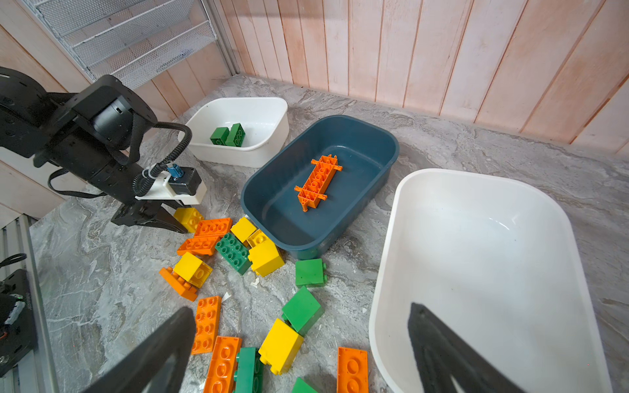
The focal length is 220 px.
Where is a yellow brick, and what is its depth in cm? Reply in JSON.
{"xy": [188, 216], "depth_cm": 39.0}
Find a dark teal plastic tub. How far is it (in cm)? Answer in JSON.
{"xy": [365, 146], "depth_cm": 40.0}
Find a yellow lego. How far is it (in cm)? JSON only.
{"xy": [280, 347], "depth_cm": 24.5}
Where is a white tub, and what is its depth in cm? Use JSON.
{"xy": [258, 112], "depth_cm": 53.9}
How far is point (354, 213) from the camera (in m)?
0.311
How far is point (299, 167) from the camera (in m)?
0.422
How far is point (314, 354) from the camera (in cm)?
26.0
